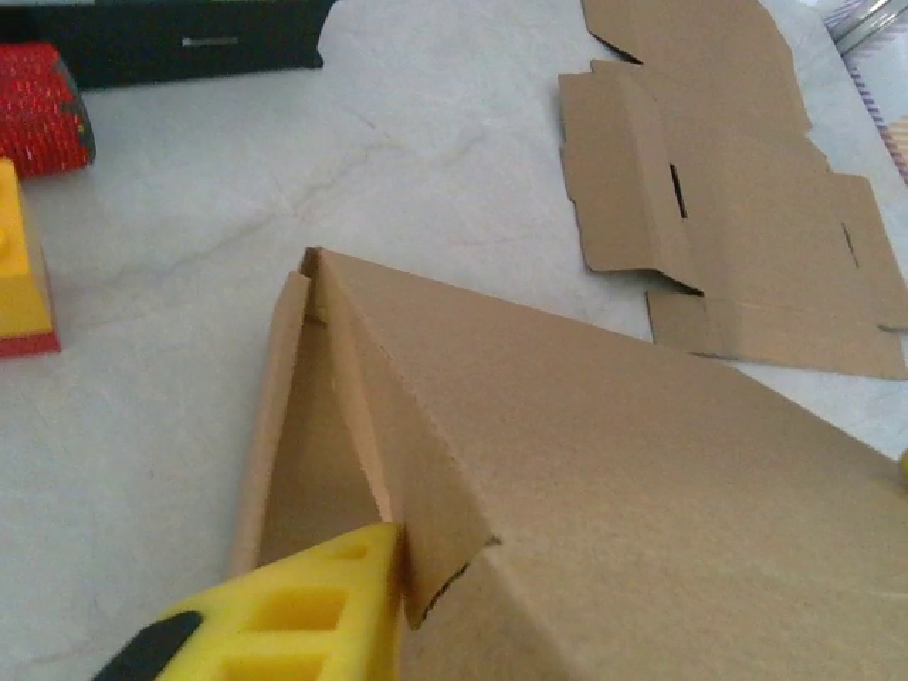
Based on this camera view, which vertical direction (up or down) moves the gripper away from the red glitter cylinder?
down
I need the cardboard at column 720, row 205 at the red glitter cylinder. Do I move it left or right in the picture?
left
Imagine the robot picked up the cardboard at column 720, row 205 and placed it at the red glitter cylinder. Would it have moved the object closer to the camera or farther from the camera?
closer
